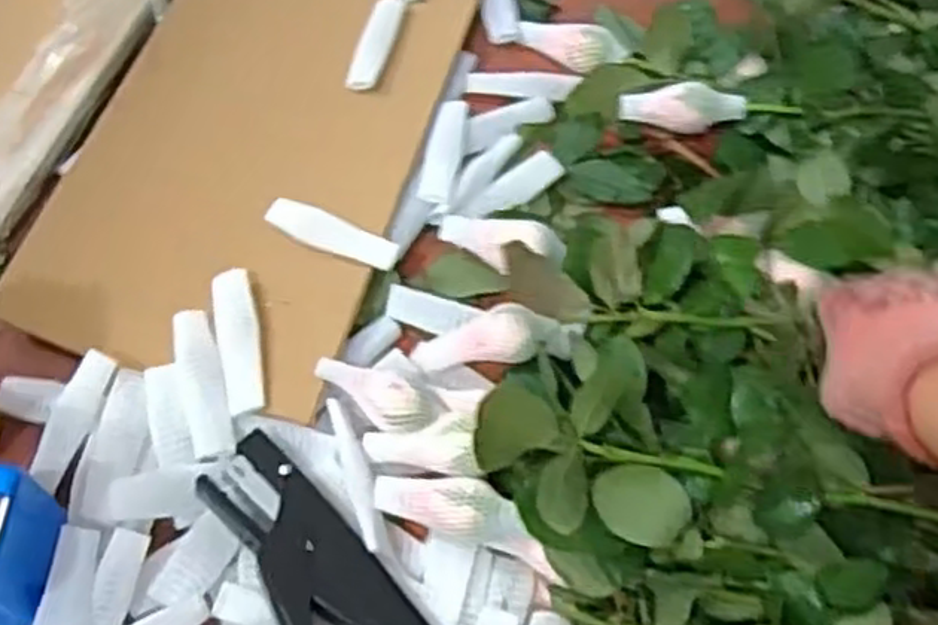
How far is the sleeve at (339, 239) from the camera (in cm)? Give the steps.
Edges: (267, 208), (397, 261)
Actual size ≈ 8.8 cm
Apparent size = √((397 − 267)² + (261 − 208)²) = 140 px
Focal length ≈ 980 px
Depth = focal length × actual size ÷ apparent size = 980 × 8.8 ÷ 140 = 61.6 cm
